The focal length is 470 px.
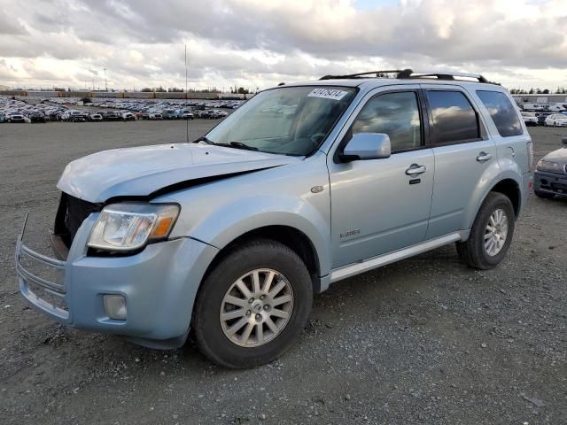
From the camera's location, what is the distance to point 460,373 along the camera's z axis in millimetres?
2984

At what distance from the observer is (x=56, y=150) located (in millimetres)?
18234

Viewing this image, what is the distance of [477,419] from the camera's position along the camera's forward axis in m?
2.55

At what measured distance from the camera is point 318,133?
134 inches

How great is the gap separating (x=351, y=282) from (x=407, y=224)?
948 mm

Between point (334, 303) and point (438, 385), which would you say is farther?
point (334, 303)

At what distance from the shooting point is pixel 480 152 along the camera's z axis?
4328mm

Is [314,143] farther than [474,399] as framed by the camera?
Yes

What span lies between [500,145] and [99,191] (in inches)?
147

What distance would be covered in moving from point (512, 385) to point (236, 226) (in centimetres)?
194

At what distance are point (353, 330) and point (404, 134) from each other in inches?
63.5

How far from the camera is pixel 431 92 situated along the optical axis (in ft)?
13.4

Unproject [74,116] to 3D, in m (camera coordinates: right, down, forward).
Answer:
(-24.03, -11.07, 53.94)

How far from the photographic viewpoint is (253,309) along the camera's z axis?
2912mm

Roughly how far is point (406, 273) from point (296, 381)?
86.3 inches

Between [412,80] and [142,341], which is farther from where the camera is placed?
[412,80]

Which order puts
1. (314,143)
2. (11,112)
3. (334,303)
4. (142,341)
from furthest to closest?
(11,112), (334,303), (314,143), (142,341)

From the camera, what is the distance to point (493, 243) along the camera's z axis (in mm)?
4773

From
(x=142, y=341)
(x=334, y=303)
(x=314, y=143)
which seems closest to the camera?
(x=142, y=341)

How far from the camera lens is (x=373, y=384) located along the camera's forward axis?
286 centimetres

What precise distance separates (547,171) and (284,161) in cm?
675

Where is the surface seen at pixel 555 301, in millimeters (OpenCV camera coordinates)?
(2363, 772, 4062)

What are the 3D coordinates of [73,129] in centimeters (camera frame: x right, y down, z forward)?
(-1622, -641, 3625)
